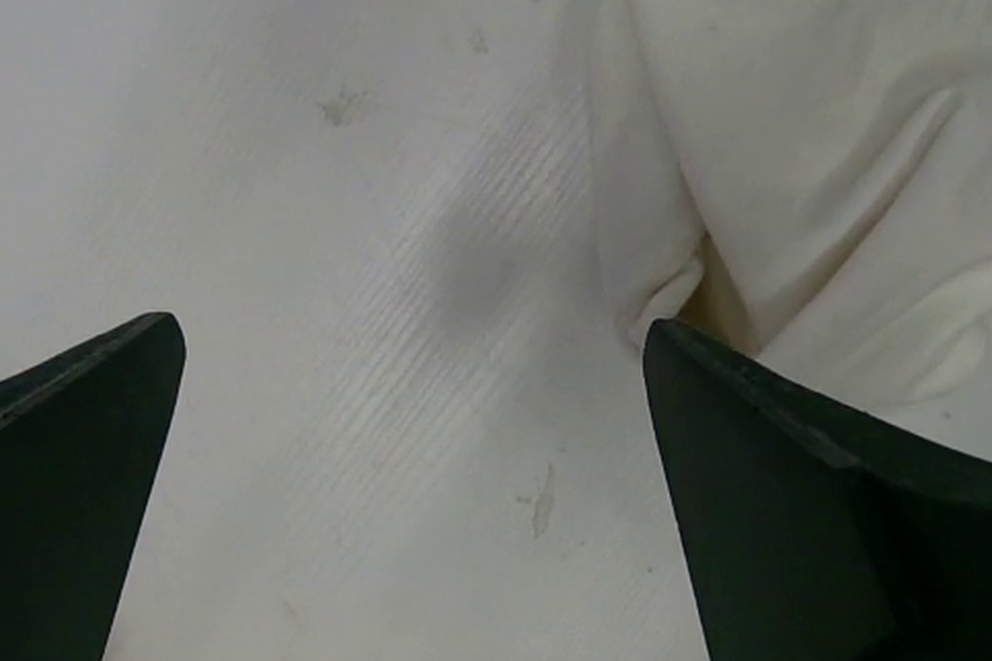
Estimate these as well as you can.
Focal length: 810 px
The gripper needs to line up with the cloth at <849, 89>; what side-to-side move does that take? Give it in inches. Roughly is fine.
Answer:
Right 5 in
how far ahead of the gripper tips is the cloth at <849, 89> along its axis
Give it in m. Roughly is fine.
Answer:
About 0.09 m
